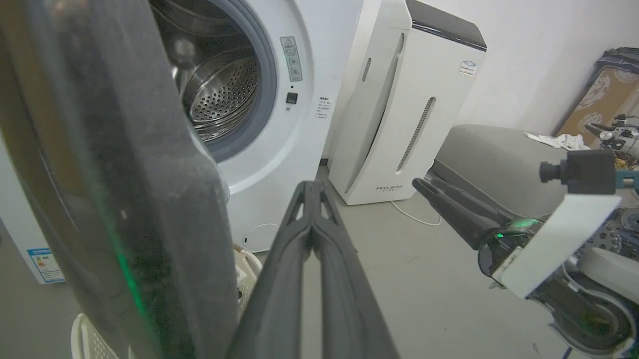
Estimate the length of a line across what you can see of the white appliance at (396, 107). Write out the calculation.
Actual span: about 38.7 cm
Endpoints: (353, 91), (450, 127)
Span in pixels = sqrt((450 - 353)^2 + (127 - 91)^2) = 103 px
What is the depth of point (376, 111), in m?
0.841
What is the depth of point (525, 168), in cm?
103.1
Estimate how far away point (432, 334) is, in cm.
65.4
